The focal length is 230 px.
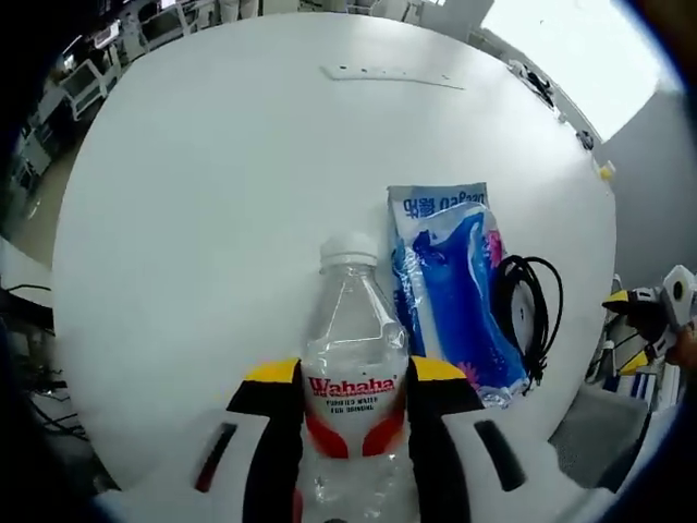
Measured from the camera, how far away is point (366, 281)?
102mm

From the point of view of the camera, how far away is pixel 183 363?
11.4 cm

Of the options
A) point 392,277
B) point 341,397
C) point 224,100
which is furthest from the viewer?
point 224,100

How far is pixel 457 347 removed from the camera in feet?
0.441

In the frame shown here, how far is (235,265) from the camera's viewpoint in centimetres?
14.5

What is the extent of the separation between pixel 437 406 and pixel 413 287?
8.3cm

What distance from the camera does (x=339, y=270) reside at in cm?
10.4

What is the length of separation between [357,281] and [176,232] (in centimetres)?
15.0

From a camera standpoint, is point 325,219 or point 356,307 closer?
point 356,307

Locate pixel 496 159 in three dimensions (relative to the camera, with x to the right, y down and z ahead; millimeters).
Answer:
(200, -143, 260)

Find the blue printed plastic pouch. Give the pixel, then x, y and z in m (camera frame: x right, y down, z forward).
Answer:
(452, 282), at (0.066, 0.015, 0.146)

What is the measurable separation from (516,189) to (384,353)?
299 millimetres

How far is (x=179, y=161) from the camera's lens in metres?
0.158

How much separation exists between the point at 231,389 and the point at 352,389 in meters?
0.093

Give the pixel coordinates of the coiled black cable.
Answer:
(532, 311)

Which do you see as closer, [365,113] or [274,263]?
[274,263]

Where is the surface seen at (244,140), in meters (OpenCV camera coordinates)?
(-0.106, -0.114, 0.179)

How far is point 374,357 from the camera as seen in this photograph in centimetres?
8.8

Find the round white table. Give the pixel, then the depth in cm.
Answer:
(218,195), 15.7 cm

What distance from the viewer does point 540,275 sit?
211mm
